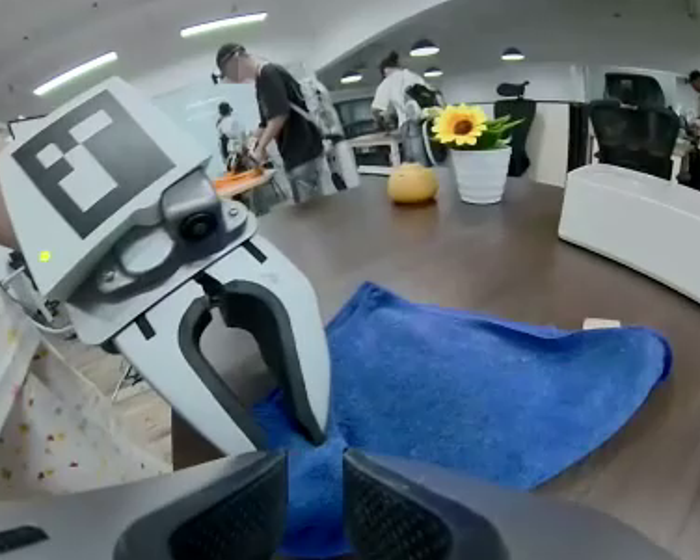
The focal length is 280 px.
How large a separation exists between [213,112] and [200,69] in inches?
31.23

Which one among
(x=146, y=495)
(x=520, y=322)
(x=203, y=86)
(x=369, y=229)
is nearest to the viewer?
(x=146, y=495)

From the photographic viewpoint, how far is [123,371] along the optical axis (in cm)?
142.1

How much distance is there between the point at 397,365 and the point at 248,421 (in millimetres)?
108

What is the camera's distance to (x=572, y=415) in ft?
0.445

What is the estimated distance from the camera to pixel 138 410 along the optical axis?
112.4cm

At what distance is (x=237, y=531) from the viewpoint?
6.2 centimetres

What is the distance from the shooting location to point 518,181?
638mm

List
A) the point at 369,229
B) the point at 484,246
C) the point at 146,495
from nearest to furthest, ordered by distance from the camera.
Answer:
the point at 146,495
the point at 484,246
the point at 369,229

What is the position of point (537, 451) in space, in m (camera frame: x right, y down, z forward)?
(0.105, 0.089, 0.124)

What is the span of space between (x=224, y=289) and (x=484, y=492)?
0.441ft

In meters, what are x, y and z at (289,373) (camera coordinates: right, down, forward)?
(-0.029, 0.045, 0.127)

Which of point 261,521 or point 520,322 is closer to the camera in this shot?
point 261,521

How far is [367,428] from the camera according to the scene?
15.0cm

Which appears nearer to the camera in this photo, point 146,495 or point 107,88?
point 146,495

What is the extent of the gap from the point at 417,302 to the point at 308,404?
0.171 meters

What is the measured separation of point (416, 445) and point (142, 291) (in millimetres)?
163

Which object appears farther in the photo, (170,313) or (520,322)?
(520,322)

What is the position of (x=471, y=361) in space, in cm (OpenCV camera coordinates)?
(8.5, 5.4, 18.2)

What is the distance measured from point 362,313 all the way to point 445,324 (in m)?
0.068

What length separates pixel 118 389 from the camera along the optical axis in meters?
1.261

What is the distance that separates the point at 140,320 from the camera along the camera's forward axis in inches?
4.28

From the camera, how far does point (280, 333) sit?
133 millimetres
